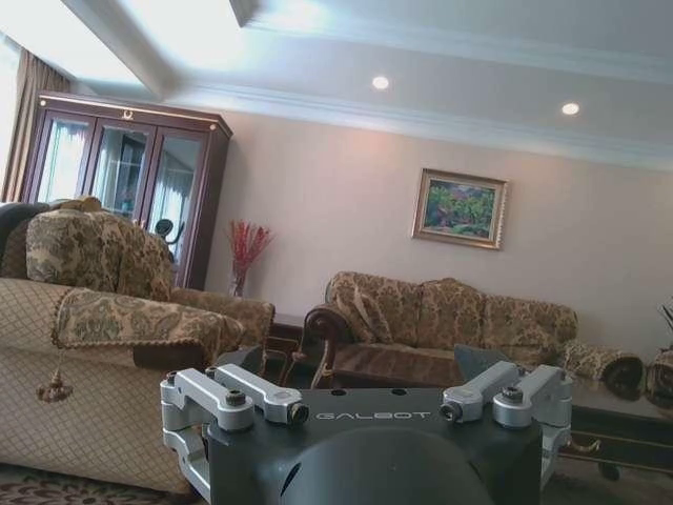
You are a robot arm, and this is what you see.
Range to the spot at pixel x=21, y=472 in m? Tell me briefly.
Estimated at 1.44m.
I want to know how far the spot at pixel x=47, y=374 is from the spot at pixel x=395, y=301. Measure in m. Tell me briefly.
roughly 2.46m
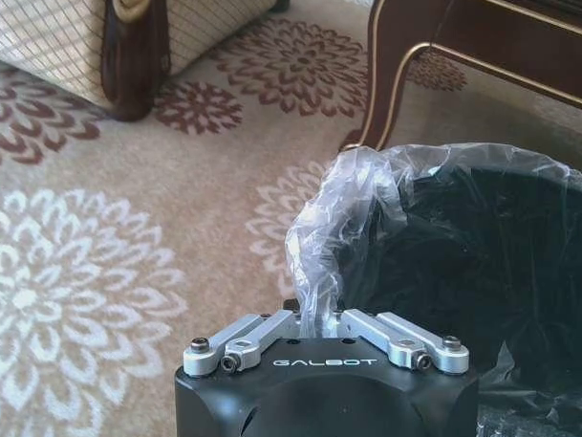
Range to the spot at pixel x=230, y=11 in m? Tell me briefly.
Estimated at 1.02m.
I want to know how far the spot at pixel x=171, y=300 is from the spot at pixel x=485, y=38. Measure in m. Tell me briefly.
roughly 0.66m
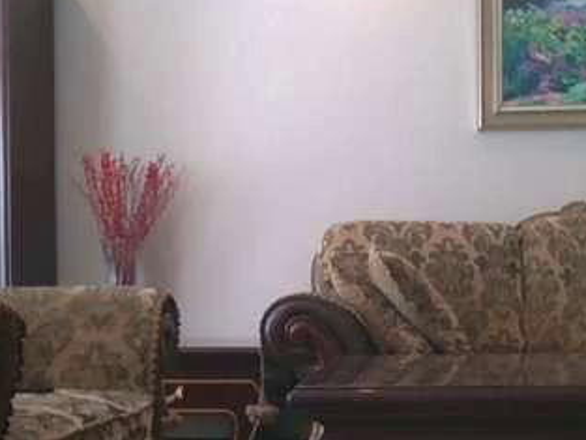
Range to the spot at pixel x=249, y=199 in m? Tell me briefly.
Estimated at 3.13m.
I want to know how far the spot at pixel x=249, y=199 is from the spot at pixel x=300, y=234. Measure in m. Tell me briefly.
roughly 0.26m
